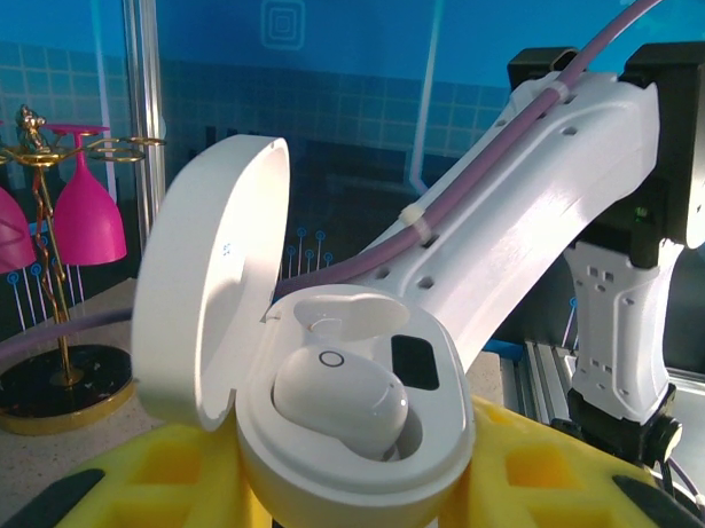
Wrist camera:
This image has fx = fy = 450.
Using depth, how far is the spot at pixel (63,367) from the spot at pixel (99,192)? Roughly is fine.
218 millimeters
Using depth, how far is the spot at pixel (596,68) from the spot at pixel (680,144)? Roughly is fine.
531 millimeters
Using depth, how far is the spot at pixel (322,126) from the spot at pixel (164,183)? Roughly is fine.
340 millimeters
